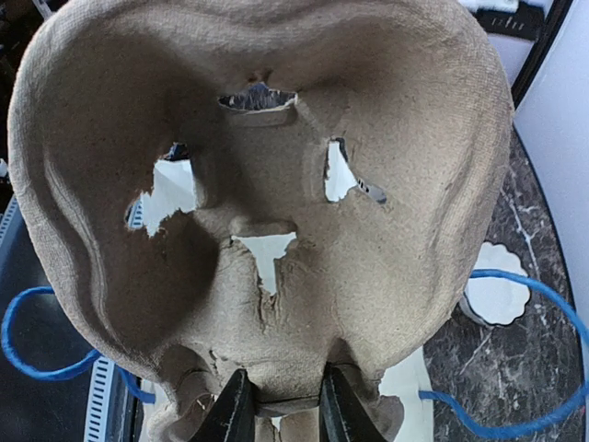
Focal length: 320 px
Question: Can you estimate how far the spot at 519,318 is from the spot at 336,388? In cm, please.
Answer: About 51.8 cm, straight-line.

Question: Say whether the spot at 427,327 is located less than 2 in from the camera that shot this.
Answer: no

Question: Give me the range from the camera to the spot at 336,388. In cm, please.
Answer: Around 7.7 cm.

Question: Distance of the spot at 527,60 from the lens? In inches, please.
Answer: Roughly 21.5 in from the viewpoint.

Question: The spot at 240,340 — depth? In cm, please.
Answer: Close to 8.5 cm.

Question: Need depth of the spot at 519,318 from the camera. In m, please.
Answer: 0.412 m or so.

